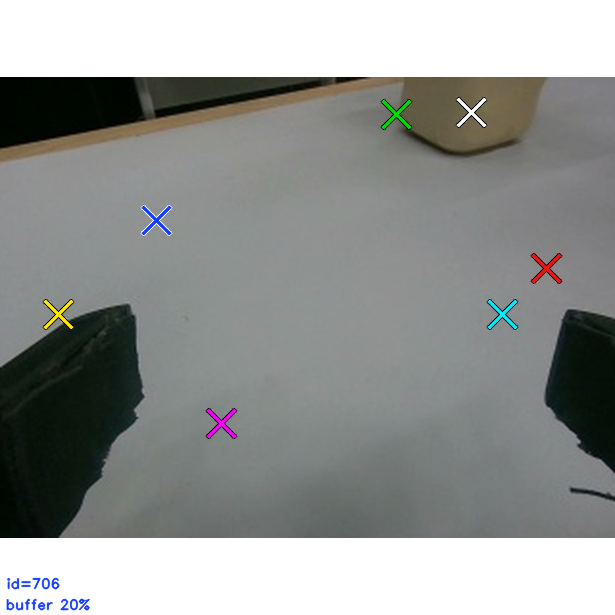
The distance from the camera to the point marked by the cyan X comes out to 19.2 centimeters.
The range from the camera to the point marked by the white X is 28.8 centimeters.
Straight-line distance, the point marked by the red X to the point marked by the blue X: 22.5 centimeters.
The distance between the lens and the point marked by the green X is 38.4 centimeters.
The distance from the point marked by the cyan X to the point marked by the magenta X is 13.3 centimeters.
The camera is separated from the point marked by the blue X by 26.0 centimeters.
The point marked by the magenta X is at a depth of 15.4 centimeters.
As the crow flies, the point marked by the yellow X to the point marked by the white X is 28.6 centimeters.
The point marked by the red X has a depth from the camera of 21.6 centimeters.
